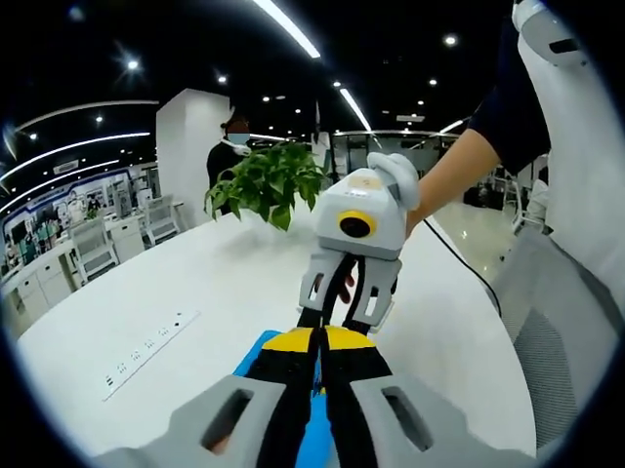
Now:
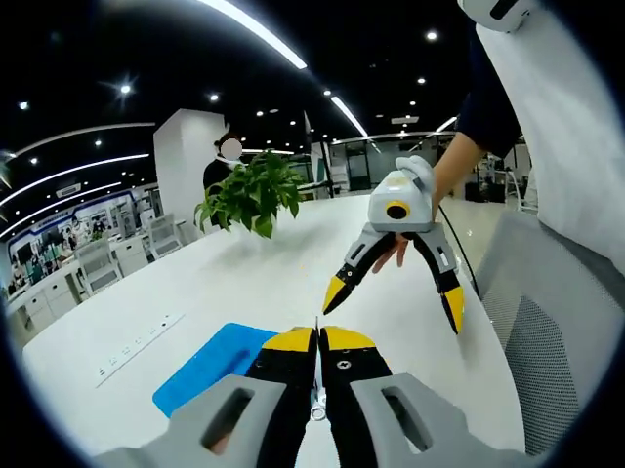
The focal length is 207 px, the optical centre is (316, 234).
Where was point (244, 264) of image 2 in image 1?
[258, 256]
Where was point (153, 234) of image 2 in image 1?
[150, 215]
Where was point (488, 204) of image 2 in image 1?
[486, 209]
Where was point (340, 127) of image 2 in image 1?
[345, 119]
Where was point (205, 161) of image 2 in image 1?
[210, 143]
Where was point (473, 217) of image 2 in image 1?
[469, 220]
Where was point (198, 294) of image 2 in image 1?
[211, 289]
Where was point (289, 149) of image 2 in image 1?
[291, 137]
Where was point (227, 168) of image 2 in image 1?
[233, 152]
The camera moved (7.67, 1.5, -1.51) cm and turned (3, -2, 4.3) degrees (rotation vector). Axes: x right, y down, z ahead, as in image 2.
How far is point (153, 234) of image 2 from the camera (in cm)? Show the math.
In image 1: (150, 215)
Lens distortion: too large to triangulate
Estimated depth ≈ 206.6 cm
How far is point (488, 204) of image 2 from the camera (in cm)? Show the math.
In image 1: (486, 209)
Lens distortion: too large to triangulate
Estimated depth ≈ 387.4 cm
